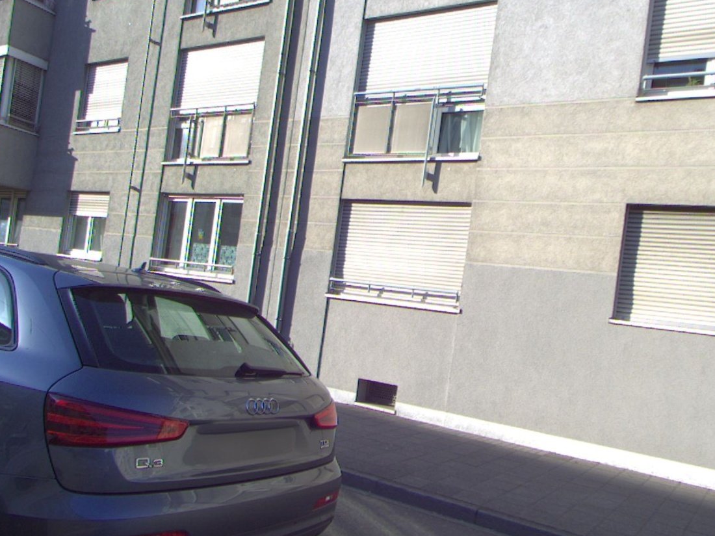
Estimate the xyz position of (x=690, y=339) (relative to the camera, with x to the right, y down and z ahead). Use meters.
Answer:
(3.72, 0.76, 6.82)

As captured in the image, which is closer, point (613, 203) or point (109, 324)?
point (109, 324)

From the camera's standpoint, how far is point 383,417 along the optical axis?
8.77m

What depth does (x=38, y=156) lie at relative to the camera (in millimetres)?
15524

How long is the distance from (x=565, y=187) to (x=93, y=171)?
10214 mm

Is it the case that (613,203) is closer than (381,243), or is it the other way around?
(613,203)

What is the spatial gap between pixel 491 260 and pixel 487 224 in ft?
1.54

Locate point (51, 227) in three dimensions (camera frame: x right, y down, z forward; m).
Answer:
(-6.69, -0.84, 14.89)

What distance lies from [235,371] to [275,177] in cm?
825

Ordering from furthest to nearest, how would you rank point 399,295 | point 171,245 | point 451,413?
point 171,245 → point 399,295 → point 451,413

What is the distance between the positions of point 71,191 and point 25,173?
155cm

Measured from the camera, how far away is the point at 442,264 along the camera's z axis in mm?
8993

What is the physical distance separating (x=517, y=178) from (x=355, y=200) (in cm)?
268

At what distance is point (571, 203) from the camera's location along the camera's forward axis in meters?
7.89

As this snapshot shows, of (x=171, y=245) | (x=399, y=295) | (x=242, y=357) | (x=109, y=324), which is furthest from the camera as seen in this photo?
(x=171, y=245)

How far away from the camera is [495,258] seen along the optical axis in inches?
330

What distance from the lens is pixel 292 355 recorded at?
3188 millimetres

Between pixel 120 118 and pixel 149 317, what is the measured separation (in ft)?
40.6

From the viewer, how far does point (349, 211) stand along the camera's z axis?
1007cm

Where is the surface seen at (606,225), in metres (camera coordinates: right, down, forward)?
(3.01, -0.50, 7.57)

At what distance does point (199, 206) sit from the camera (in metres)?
14.3

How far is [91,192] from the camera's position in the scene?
14.3 m

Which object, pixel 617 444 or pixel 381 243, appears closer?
pixel 617 444
